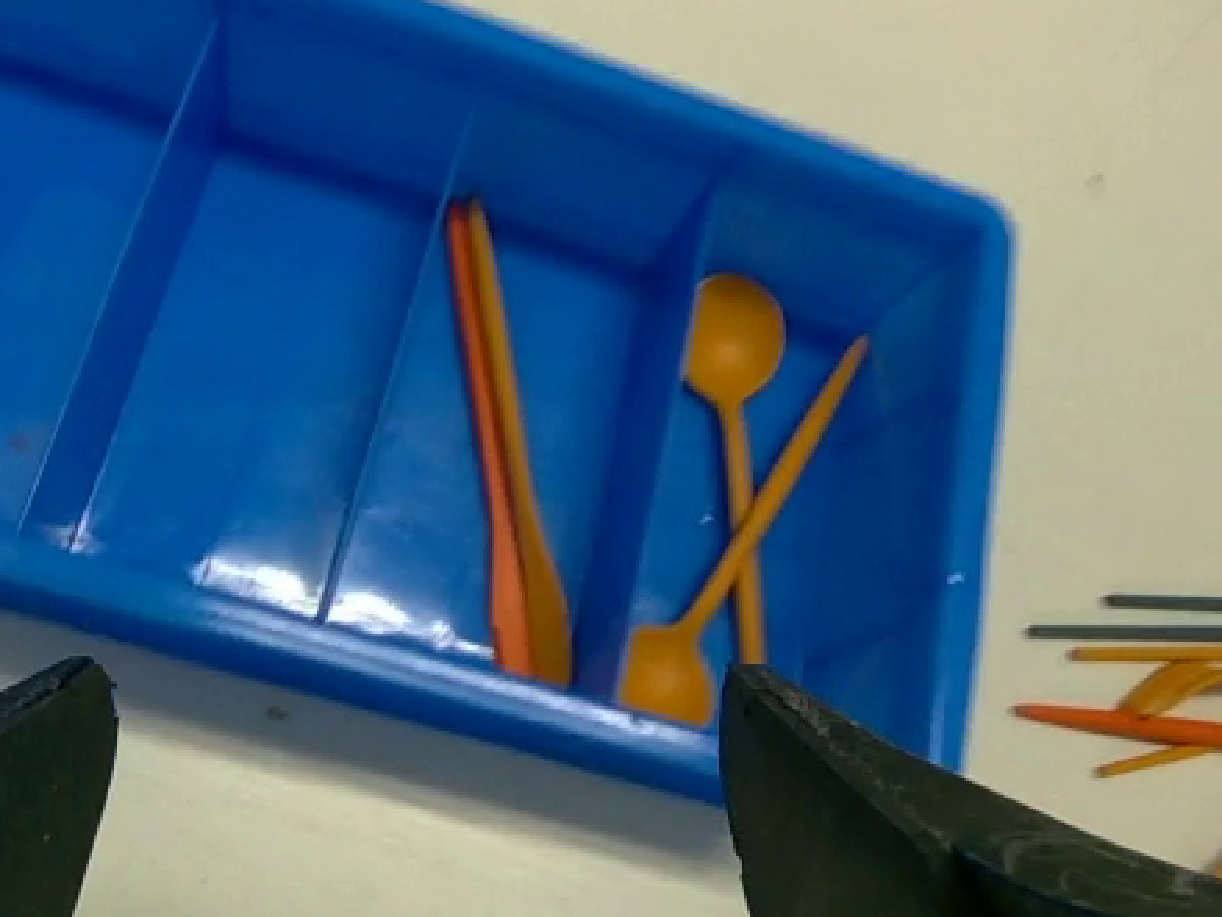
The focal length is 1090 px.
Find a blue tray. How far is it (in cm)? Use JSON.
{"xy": [56, 309], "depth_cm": 35.6}
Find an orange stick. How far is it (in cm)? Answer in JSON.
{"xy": [506, 565], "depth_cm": 35.7}
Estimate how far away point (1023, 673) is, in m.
0.40
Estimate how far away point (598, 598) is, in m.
0.35
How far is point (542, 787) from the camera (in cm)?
35.1
